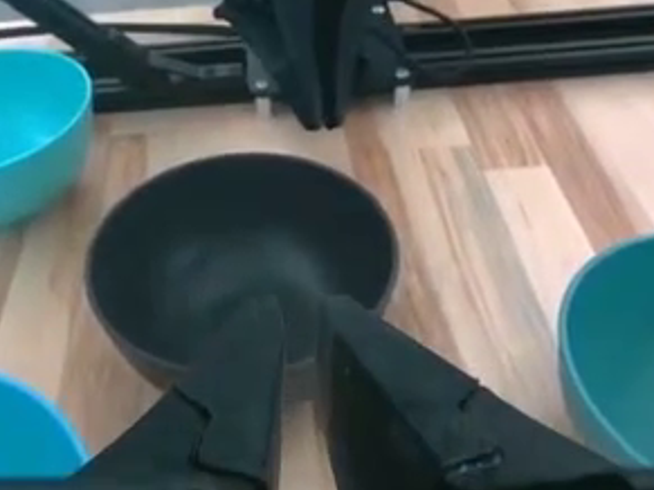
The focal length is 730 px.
Point column 441, row 441 sits 6.8 cm from the camera.
Between point column 342, row 322 and point column 457, row 203, the lens is nearest to point column 342, row 322.
Measured in 3D, the distance from point column 457, row 203 to point column 342, row 322 is 39.8 cm.
In camera coordinates, point column 538, row 383 has a depth of 38.8 cm.
Out of point column 646, row 37 and point column 241, row 389, the one further from the camera is point column 646, row 37.
The depth of point column 327, row 59 is 35.9 cm.
